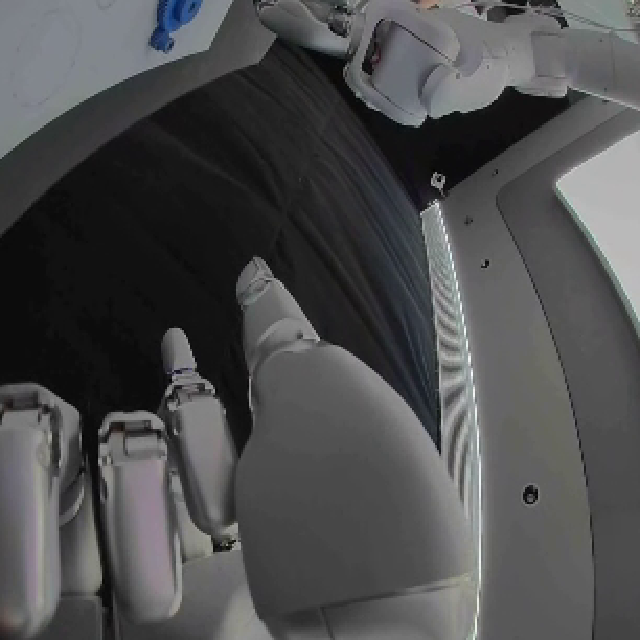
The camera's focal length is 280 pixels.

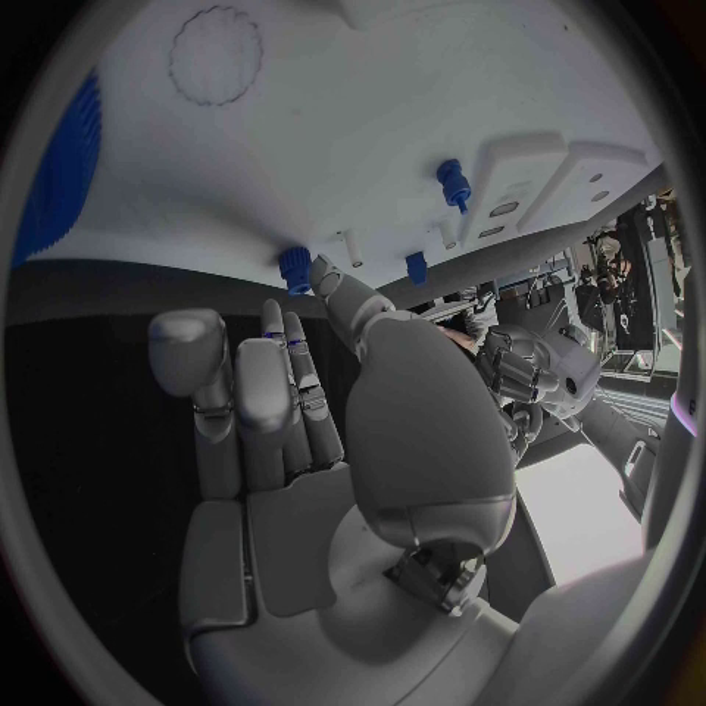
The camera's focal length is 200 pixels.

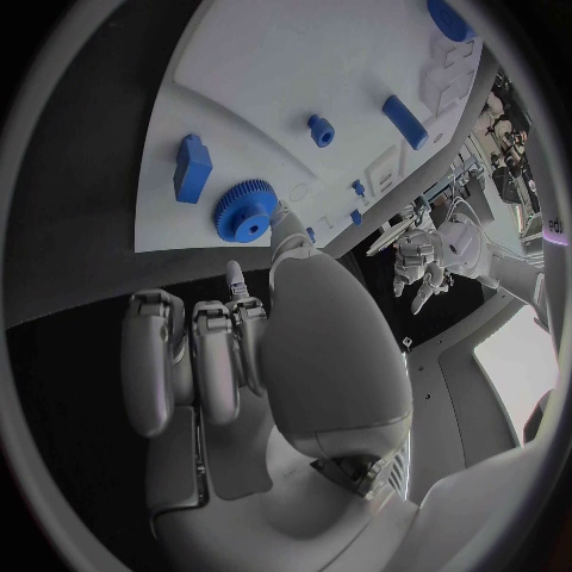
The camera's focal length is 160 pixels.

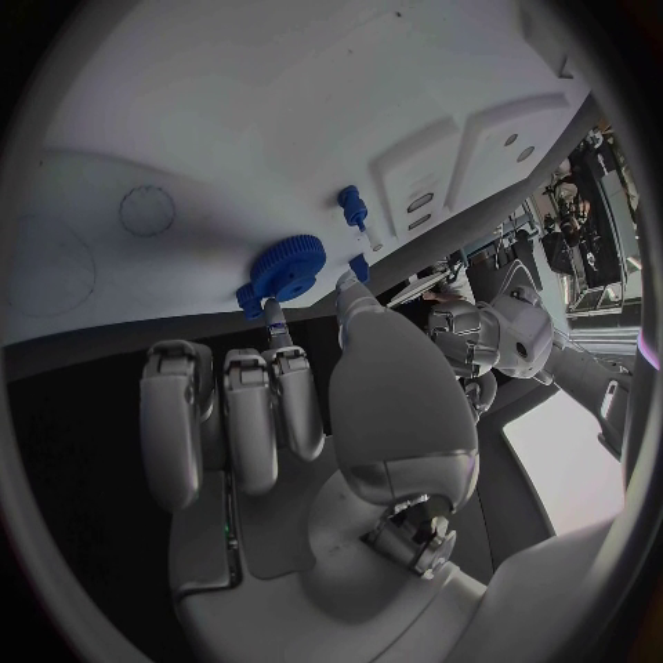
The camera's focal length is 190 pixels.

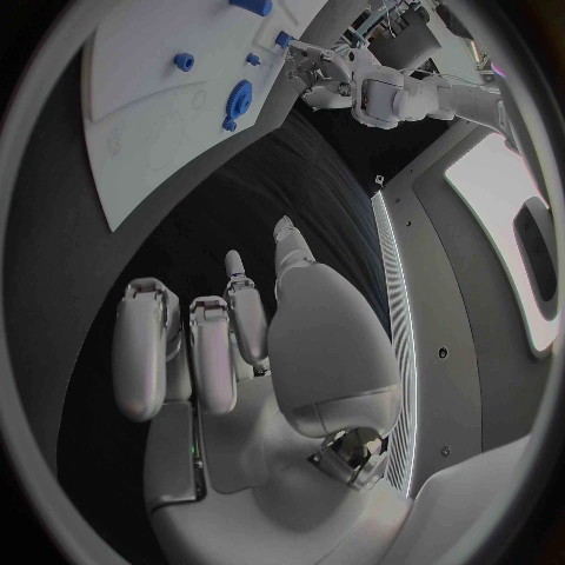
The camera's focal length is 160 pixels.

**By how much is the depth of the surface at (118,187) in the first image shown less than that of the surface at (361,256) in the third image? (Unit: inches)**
90.7

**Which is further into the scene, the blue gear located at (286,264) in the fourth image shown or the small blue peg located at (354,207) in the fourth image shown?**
blue gear

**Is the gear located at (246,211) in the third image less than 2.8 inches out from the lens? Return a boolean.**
false

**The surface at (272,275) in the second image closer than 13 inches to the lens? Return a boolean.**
true

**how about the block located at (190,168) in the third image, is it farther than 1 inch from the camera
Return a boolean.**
true

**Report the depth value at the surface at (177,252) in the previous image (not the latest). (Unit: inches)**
2.9

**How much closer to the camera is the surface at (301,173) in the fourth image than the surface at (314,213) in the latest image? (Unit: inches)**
39.1

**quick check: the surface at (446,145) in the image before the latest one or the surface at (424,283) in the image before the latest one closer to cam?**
surface at (446,145) in the image before the latest one

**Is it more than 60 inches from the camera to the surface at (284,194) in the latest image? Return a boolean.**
false

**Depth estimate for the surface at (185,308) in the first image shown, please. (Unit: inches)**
21.5

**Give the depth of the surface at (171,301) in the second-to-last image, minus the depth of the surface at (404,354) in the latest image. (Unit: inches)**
-38.8

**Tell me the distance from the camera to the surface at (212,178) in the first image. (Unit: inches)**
29.8

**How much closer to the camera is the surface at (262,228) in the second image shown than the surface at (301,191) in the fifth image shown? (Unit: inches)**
38.5

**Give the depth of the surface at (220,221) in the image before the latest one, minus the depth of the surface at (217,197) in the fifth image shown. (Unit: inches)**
-21.4

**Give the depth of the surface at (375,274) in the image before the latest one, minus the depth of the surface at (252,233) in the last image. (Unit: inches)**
-13.4

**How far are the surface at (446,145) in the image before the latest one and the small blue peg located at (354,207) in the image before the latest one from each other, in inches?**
2.5

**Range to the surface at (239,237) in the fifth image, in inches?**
24.6

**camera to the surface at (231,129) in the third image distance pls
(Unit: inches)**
2.9

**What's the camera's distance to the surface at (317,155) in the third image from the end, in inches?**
4.6

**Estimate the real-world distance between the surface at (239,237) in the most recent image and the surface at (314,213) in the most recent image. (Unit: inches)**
25.8

